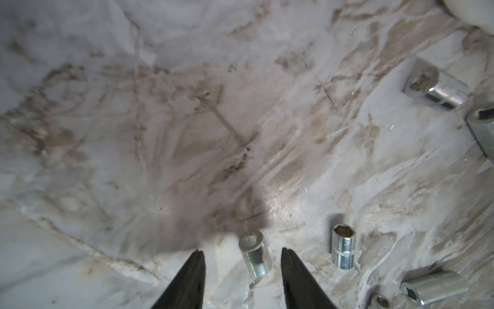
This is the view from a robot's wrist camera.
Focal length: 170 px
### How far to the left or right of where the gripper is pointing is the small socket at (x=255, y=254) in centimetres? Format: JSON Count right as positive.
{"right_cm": 0.6}

